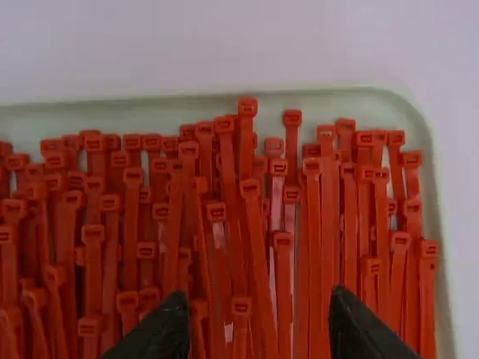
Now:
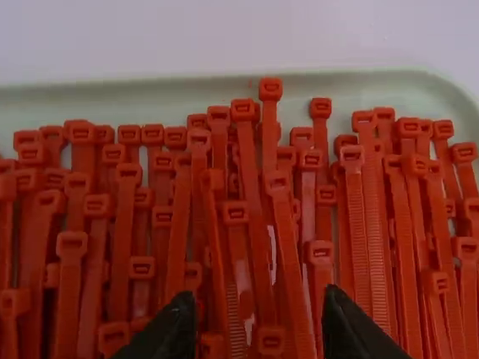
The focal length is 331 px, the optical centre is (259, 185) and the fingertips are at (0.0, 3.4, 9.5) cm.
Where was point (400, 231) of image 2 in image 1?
[347, 226]
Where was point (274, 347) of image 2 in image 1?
[244, 311]
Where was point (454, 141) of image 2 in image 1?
[404, 148]
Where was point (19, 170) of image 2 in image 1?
[47, 174]
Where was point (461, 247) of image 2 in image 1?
[395, 240]
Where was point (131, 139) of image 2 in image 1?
[134, 146]
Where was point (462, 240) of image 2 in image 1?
[396, 234]
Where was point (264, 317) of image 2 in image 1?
[237, 289]
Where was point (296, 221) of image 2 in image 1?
[266, 216]
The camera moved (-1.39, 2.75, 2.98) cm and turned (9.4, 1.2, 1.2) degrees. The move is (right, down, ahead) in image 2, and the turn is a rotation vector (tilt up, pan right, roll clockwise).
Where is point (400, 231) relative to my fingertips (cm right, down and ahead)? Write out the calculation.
Match in image 1: (347, 226)
Lens distortion: small
Without the rotation = (347, 226) rotated by (-9.4, -1.2, -1.2) degrees = (344, 281)
Parallax in x = 344 − 400 = -56 px
Pixels from centre = 344 − 259 = 85 px
Depth = (focal length × move right − pixels from centre × move ahead) ÷ parallax = (331 × (-1.39) − 85 × 2.98) ÷ (-56) = (-460.09 − 253.3) ÷ (-56) = -713.39 ÷ (-56) = 12.7 cm
Right of the camera = (x − centre x) × depth ÷ focal length = (400 − 259) × 12.7 ÷ 331 = 5.4 cm
Down from the camera = (y − centre y) × depth ÷ focal length = (231 − 185) × 12.7 ÷ 331 = 1.8 cm
From the fingertips = (right, down, depth) − fingertips = (5.4, 1.8, 12.7) − (0.0, 3.4, 9.5) = (5.4, -1.6, 3.2) cm
If I closed now, would that point be between the fingertips? no
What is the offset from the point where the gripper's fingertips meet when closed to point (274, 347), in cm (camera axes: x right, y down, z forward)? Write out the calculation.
Match in image 1: (244, 311)
Lens distortion: small
Without the rotation = (244, 311) rotated by (-9.4, -1.2, -1.2) degrees = (239, 379)
Parallax in x = 239 − 274 = -35 px
Pixels from centre = 239 − 259 = -20 px
Depth = (focal length × move right − pixels from centre × move ahead) ÷ parallax = (331 × (-1.39) − (-20) × 2.98) ÷ (-35) = (-460.09 − (-59.6)) ÷ (-35) = -400.49 ÷ (-35) = 11.4 cm
Right of the camera = (x − centre x) × depth ÷ focal length = (274 − 259) × 11.4 ÷ 331 = 0.5 cm
Down from the camera = (y − centre y) × depth ÷ focal length = (347 − 185) × 11.4 ÷ 331 = 5.6 cm
From the fingertips = (right, down, depth) − fingertips = (0.5, 5.6, 11.4) − (0.0, 3.4, 9.5) = (0.5, 2.2, 1.9) cm
If I closed now, would that point be between the fingertips? no
